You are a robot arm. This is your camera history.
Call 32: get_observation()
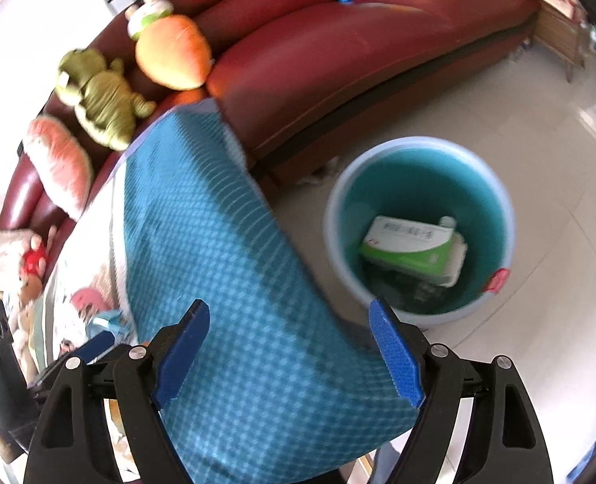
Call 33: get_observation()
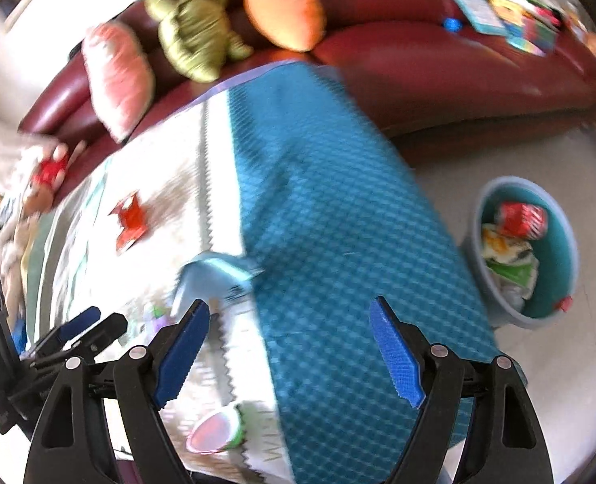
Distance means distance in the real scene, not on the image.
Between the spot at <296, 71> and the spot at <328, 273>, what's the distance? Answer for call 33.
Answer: 41.6 centimeters.
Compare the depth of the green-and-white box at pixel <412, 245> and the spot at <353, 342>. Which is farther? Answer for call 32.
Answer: The green-and-white box at pixel <412, 245>.
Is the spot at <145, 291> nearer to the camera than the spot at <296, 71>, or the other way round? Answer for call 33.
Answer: The spot at <145, 291>.
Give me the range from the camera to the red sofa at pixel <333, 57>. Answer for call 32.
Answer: 45.7 centimeters.
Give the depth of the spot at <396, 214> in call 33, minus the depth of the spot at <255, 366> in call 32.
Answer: 4.3 centimeters.
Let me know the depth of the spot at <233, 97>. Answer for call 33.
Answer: 42.6 centimeters.
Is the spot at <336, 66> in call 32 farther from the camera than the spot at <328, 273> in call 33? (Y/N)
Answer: Y.
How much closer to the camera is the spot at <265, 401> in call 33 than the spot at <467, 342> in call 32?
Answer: 31.1 centimeters.
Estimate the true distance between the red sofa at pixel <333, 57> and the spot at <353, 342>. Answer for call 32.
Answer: 57.5 centimeters.
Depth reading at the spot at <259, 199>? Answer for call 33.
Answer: 28.6 centimeters.
